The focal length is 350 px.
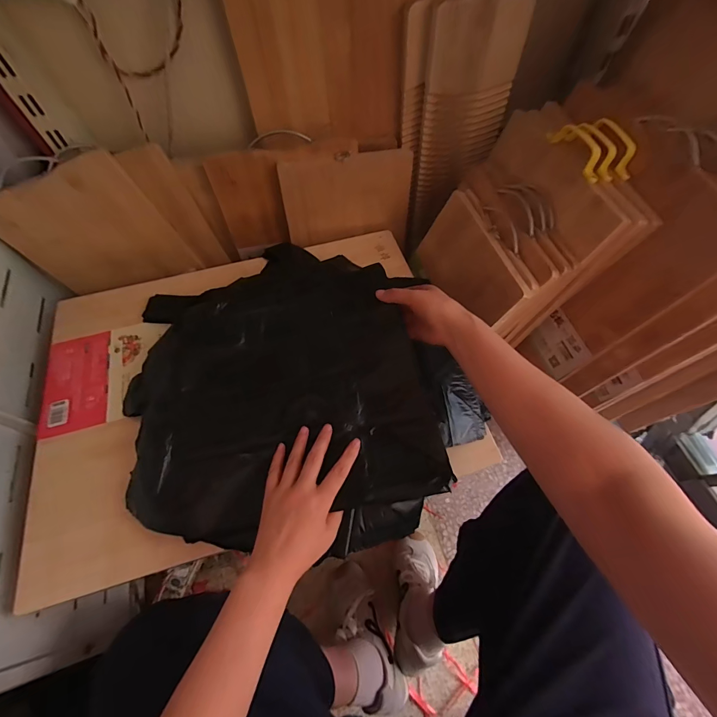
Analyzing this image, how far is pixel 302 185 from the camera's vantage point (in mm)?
650

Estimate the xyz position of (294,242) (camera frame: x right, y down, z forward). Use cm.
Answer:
(-13.5, -24.2, 73.9)

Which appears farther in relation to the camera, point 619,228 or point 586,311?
point 586,311

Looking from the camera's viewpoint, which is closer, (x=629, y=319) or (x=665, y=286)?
(x=665, y=286)

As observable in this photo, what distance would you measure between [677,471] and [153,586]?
4.022 feet

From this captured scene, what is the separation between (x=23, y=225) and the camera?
611 mm

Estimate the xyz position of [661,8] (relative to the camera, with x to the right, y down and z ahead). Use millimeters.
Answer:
(454, -523, 527)

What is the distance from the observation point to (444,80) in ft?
1.945

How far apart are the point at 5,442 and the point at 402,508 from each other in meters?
0.608

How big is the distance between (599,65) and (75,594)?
1.248m

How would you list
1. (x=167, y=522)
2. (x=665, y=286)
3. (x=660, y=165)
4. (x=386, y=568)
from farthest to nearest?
(x=386, y=568) → (x=665, y=286) → (x=660, y=165) → (x=167, y=522)

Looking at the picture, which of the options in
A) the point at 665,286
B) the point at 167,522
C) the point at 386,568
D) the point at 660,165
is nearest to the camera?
the point at 167,522

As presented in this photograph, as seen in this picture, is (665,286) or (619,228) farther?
(665,286)

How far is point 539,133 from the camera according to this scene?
22.50 inches

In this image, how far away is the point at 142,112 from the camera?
600mm

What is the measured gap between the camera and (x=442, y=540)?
801 millimetres

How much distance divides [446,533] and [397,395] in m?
0.504

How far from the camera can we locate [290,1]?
20.21 inches

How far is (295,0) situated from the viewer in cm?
51.3

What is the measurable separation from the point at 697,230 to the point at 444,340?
0.373m

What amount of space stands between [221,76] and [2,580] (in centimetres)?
83.0

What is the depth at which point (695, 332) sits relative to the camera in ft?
1.650

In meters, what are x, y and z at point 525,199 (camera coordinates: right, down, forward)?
(0.265, -0.253, 0.560)
